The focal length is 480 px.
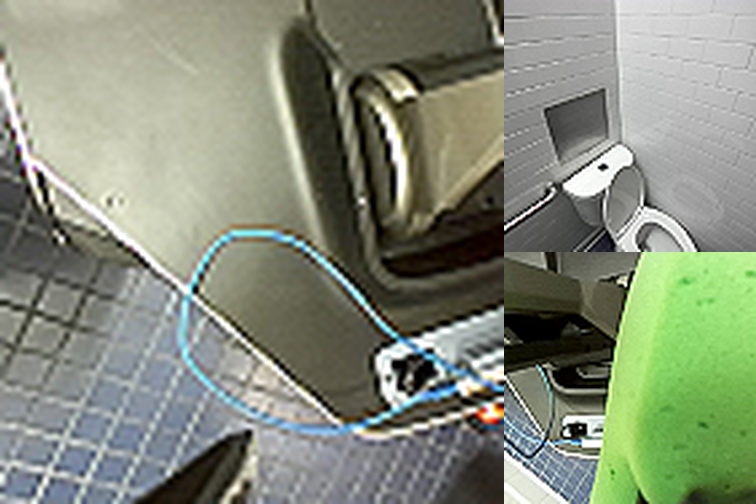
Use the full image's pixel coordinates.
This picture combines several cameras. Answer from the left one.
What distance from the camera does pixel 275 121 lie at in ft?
1.227

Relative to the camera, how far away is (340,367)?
1.288 feet

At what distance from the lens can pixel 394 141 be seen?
0.984ft

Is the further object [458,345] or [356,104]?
[458,345]

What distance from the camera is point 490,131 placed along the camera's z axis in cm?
24.0

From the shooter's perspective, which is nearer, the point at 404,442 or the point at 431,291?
the point at 431,291

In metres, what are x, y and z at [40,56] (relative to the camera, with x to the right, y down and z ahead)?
(-0.142, -0.133, 0.353)

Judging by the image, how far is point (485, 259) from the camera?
1.253ft

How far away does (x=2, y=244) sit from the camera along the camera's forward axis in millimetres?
650

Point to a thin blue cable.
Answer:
[297, 244]

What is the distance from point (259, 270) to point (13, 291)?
423 millimetres

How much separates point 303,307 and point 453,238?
16.2 centimetres

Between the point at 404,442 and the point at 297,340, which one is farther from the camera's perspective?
the point at 404,442

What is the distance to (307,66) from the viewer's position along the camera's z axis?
35.4cm

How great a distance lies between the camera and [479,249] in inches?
15.75

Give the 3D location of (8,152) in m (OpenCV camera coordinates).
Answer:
(-0.292, -0.120, 0.632)

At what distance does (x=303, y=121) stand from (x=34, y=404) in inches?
21.90

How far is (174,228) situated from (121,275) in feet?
1.100
